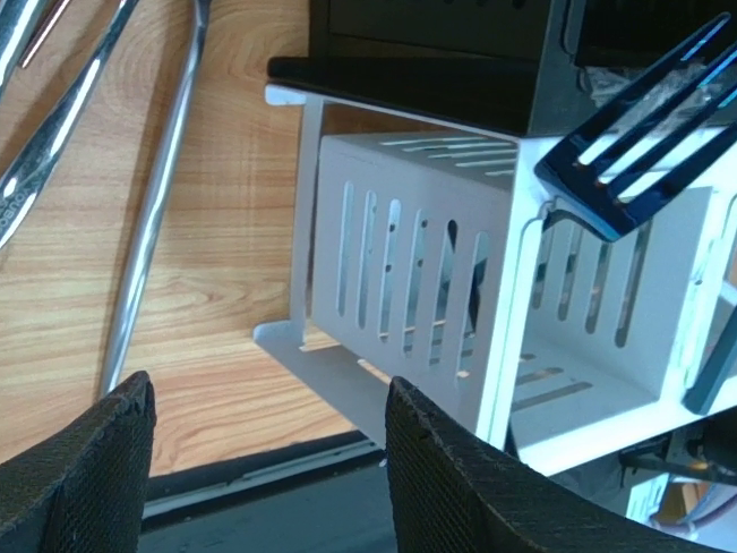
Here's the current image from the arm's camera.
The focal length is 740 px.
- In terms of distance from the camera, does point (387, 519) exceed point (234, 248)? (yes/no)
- Yes.
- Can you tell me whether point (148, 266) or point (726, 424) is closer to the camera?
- Point (148, 266).
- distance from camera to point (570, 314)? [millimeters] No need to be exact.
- 286 millimeters.
